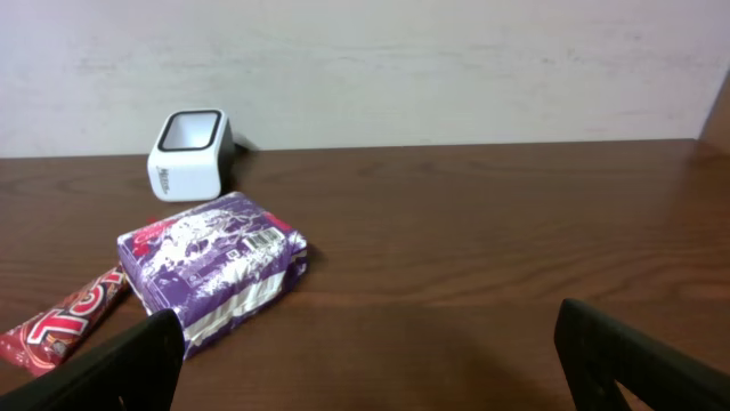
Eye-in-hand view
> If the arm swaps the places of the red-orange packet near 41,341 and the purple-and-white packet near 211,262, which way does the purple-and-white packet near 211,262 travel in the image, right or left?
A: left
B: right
A
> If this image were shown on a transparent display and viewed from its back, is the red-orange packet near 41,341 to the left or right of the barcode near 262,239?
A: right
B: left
A
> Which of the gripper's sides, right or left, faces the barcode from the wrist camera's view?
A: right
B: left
B
